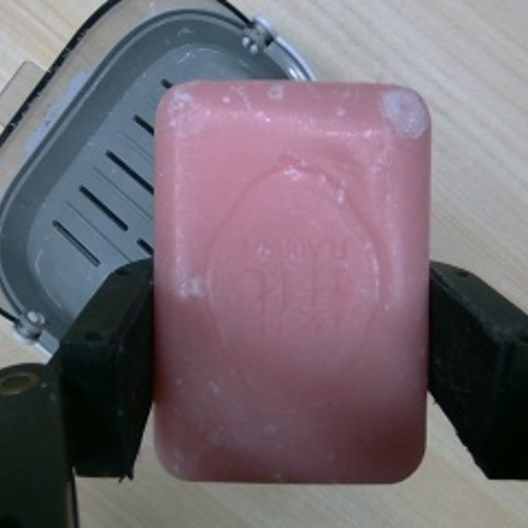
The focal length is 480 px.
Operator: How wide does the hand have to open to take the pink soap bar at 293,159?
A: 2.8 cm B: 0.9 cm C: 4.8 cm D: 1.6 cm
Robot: C
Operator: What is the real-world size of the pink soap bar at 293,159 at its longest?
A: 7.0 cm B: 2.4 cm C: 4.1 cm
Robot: A
